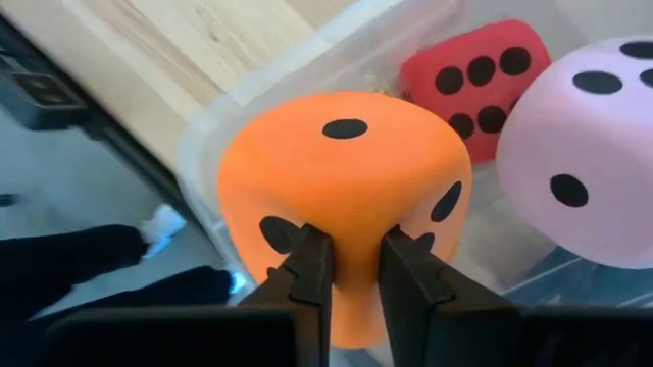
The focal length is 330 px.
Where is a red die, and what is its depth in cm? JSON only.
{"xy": [465, 77], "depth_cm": 19.8}
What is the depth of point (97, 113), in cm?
32.0
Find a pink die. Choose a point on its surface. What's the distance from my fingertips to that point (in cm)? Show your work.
Where the fingertips would meet: at (357, 238), depth: about 10.9 cm
Pink die: at (582, 189), depth: about 15.1 cm
Forward = object depth - fingertip depth = 15.1 - 10.9 = 4.2 cm
Right of the fingertips: about 10.7 cm
Down from the fingertips: about -1.5 cm
Straight-line distance = sqrt(forward^2 + right^2 + down^2) = sqrt(4.2^2 + 10.7^2 + (-1.5)^2) = 11.6 cm
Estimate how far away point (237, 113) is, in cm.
30.7
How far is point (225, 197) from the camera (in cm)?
12.4
